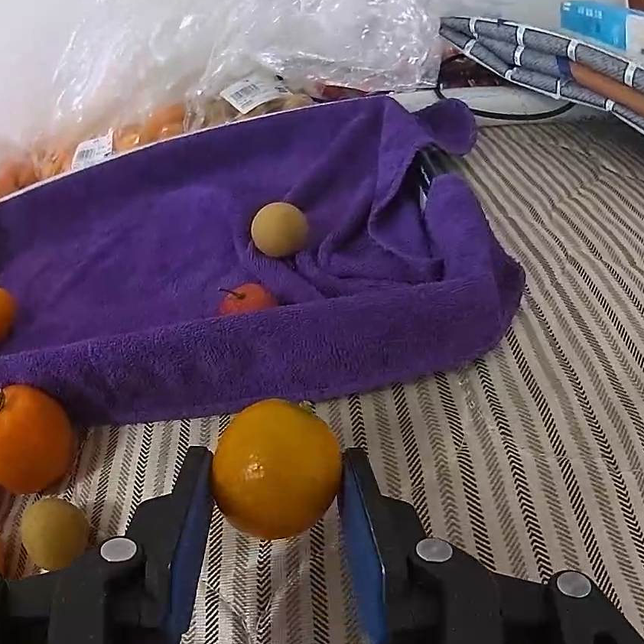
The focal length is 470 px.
Q1. Imagine walking toward the camera from a point far beyond both objects along its line of sight. Which would you reach second, the yellow fruit at <277, 463> or the small red fruit at <239, 298>?
A: the small red fruit B: the yellow fruit
A1. B: the yellow fruit

Q2. If the true camera distance of the yellow fruit at <277, 463> were mistakenly recorded as the distance of the small red fruit at <239, 298>, would the recorded value for the small red fruit at <239, 298> be too high or too low?
A: too low B: too high
A2. A: too low

Q3. If the photo were flipped upside down, which of the yellow fruit at <277, 463> or the small red fruit at <239, 298> would end up nearer the top edge?
A: the small red fruit B: the yellow fruit
A3. B: the yellow fruit

